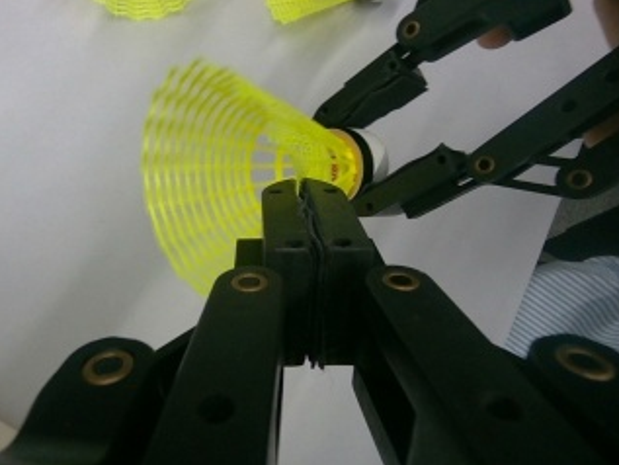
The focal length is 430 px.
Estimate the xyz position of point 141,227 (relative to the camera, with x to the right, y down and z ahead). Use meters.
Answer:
(-0.086, -0.002, 0.210)

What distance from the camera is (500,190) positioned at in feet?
0.916

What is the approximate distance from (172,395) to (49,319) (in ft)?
0.571

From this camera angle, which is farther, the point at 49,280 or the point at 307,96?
the point at 307,96

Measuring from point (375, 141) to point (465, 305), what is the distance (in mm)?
148

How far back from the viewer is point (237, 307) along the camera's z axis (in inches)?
2.81

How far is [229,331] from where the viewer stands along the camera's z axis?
6.5 centimetres

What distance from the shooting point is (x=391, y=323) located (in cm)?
6.8

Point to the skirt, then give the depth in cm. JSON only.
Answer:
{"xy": [217, 153], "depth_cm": 13.2}

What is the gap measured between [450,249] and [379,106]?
13.4 centimetres

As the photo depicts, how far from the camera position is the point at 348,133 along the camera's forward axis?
0.145m

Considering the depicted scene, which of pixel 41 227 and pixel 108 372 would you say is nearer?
pixel 108 372

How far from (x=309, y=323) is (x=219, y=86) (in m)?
0.072

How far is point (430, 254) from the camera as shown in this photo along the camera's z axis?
25.6 cm

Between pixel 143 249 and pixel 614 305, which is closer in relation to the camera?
pixel 143 249

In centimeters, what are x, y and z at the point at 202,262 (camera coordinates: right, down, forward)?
(-3.5, 1.0, 13.5)

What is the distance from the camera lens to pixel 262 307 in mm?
72

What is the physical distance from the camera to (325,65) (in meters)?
0.259
